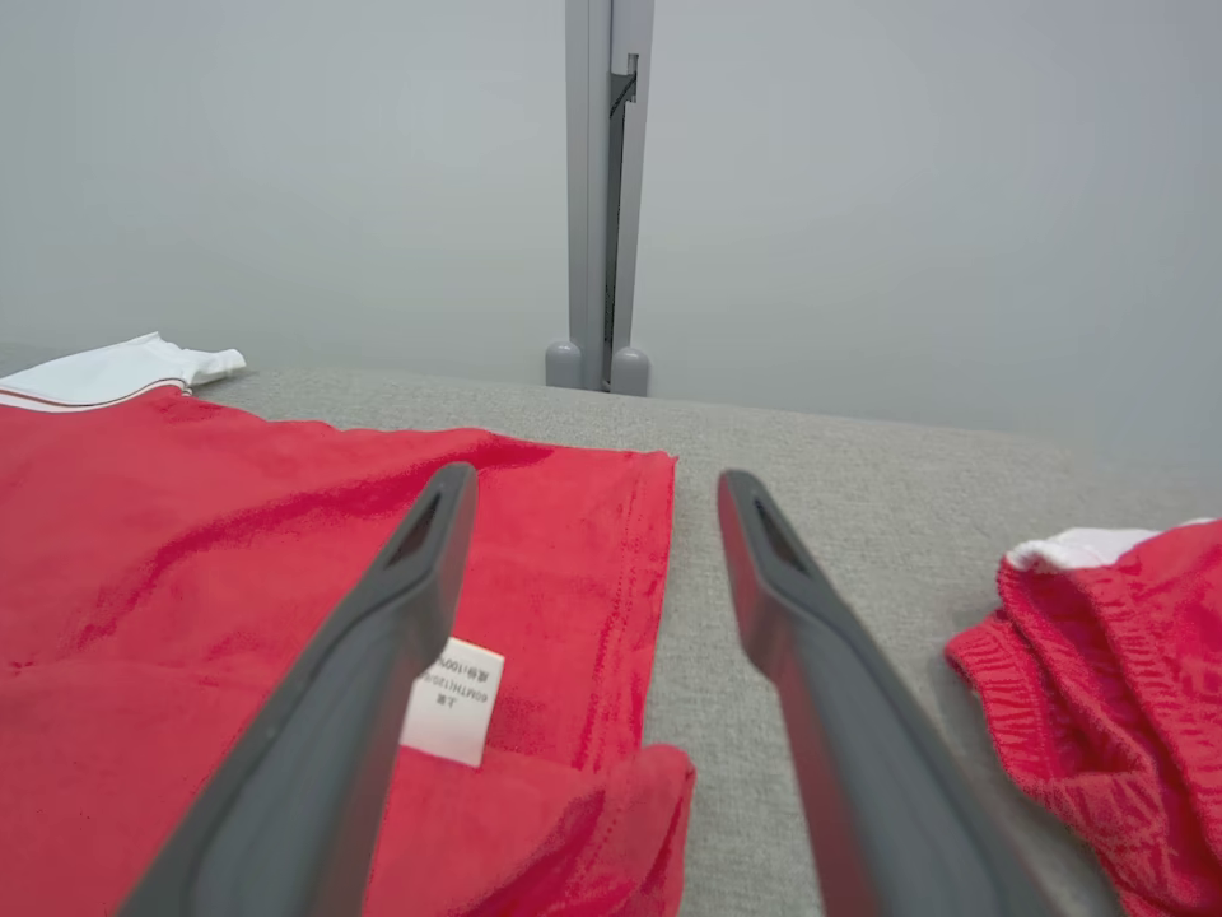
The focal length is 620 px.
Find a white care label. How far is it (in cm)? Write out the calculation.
Pixel: (456, 689)
Opposite edges: (438, 755), (467, 643)
Span in the image = √((467 − 438)² + (755 − 643)²) = 116 px
Actual span ≈ 3.1 cm
Depth = focal length × actual span / span in the image = 620 × 3.1 / 116 = 16.6 cm
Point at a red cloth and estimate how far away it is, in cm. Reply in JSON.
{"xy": [1192, 673], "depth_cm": 16.8}
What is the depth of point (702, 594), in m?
0.229
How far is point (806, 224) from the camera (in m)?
0.540
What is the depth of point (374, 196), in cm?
58.9
